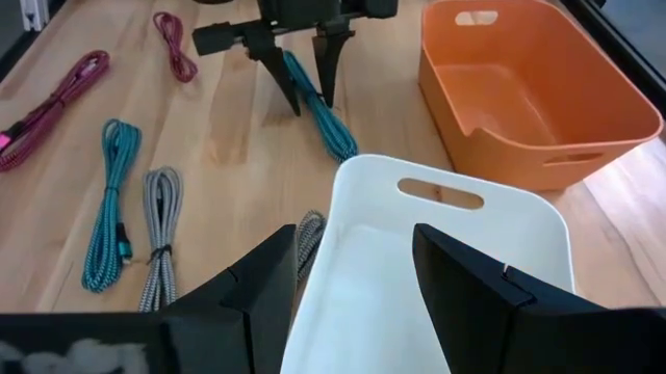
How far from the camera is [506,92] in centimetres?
38.4

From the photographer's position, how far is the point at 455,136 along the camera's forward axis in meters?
0.295

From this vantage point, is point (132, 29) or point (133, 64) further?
point (132, 29)

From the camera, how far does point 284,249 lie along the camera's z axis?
0.085 metres

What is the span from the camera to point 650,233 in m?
0.287

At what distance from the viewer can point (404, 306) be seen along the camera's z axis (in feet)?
0.789

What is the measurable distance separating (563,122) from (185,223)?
1.207 feet

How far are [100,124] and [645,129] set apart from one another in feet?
1.559

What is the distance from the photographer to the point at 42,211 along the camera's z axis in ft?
0.902

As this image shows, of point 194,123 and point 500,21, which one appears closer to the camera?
point 194,123

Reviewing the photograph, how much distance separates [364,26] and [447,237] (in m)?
0.429

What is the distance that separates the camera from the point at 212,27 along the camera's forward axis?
278 millimetres

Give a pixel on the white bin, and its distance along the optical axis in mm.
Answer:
(387, 270), 256 mm

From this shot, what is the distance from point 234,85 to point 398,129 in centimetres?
18.4

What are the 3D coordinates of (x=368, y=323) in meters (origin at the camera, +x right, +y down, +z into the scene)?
(0.025, 0.095, 0.233)

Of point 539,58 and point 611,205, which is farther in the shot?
point 539,58

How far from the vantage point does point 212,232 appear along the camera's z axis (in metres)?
0.271

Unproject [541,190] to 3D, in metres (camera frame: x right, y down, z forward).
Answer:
(0.191, 0.005, 0.307)
